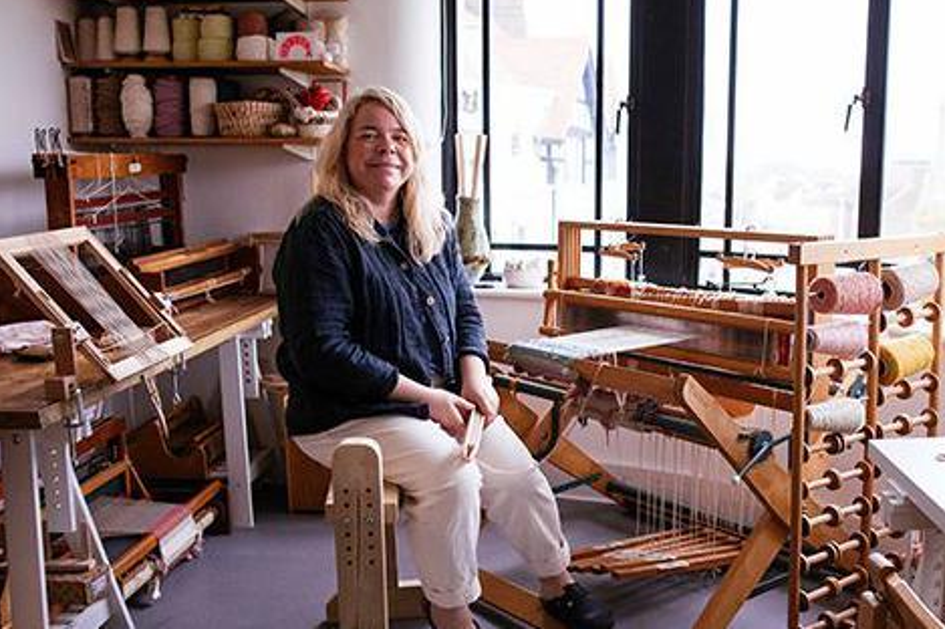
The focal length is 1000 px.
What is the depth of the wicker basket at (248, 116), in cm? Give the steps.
Edges: (214, 114), (282, 114)
Real size ≈ 21.1 cm
Size in pixels = 282 - 214 = 68 px
Depth = focal length · real size / size in pixels = 1000 · 21.1 / 68 = 310.3 cm
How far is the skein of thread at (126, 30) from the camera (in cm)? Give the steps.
Edges: (127, 5), (126, 55)
Real size ≈ 15.7 cm
Size in pixels = √((127 - 126)² + (55 - 5)²) = 50 px
Depth = focal length · real size / size in pixels = 1000 · 15.7 / 50 = 314.0 cm
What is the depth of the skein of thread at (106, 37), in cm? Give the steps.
Edges: (105, 15), (105, 60)
Real size ≈ 14.1 cm
Size in pixels = 60 - 15 = 45 px
Depth = focal length · real size / size in pixels = 1000 · 14.1 / 45 = 313.3 cm
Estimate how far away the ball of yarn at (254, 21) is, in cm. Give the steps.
Edges: (235, 24), (268, 24)
Real size ≈ 10.4 cm
Size in pixels = 268 - 235 = 33 px
Depth = focal length · real size / size in pixels = 1000 · 10.4 / 33 = 315.2 cm
